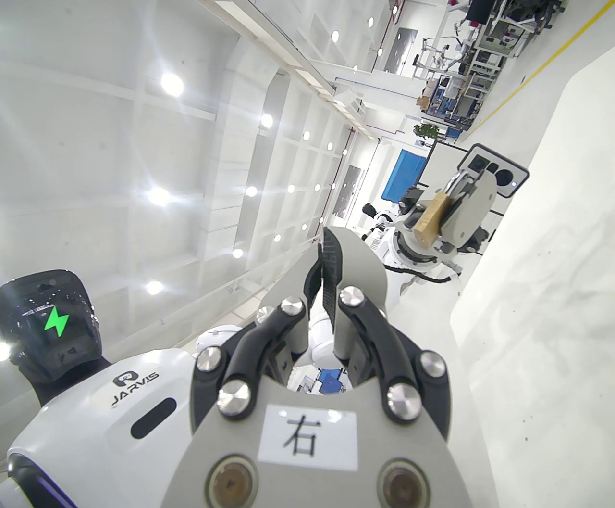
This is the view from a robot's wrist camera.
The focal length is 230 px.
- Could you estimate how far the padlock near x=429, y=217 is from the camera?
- 0.17 m
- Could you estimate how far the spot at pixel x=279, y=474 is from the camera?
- 0.05 m
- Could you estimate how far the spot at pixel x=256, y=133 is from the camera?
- 3.75 m
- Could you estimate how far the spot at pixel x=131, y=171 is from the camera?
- 2.62 m
